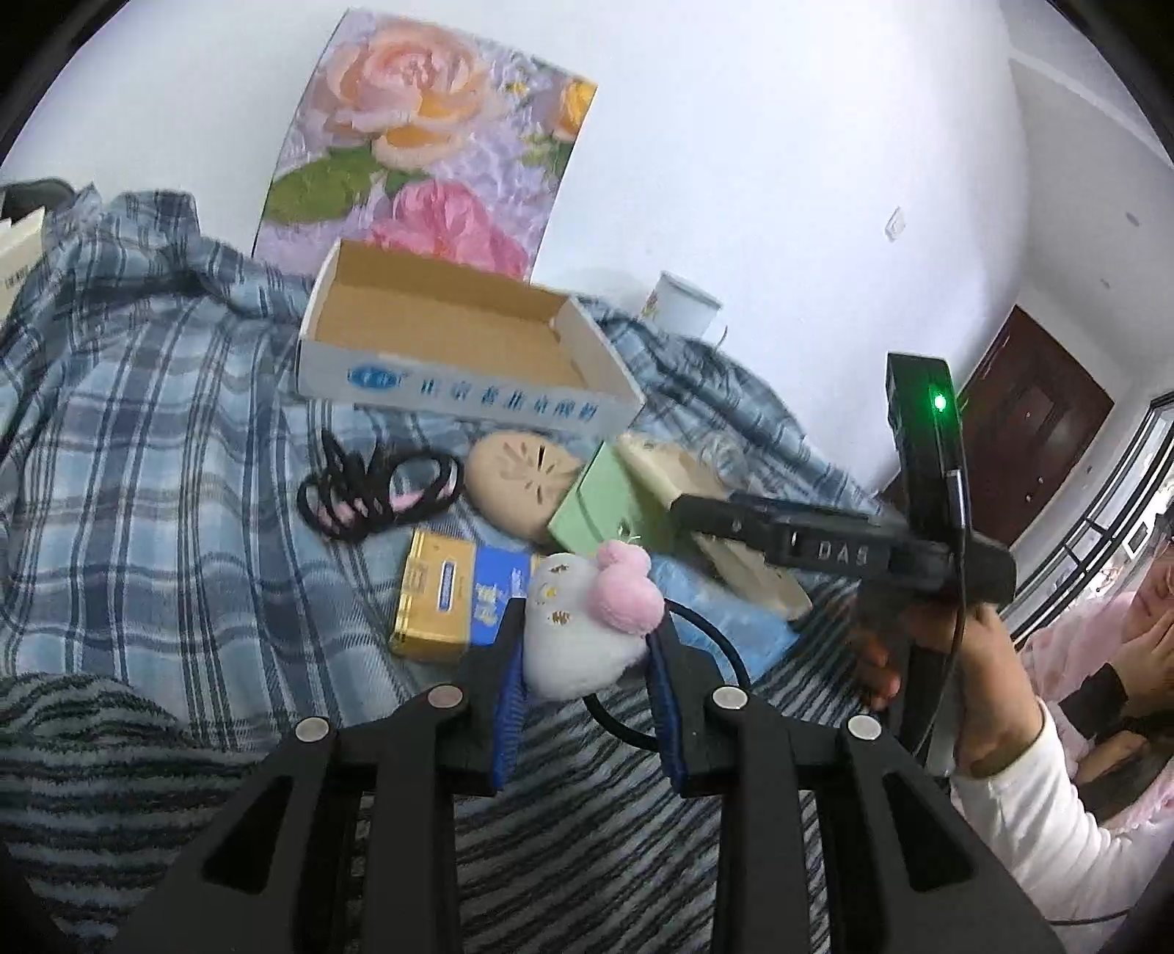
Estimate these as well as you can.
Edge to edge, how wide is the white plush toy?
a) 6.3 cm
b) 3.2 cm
b)
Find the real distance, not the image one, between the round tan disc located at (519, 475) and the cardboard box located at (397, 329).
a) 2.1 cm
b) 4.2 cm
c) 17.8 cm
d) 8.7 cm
c)
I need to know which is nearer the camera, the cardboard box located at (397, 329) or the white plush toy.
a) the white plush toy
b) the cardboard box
a)
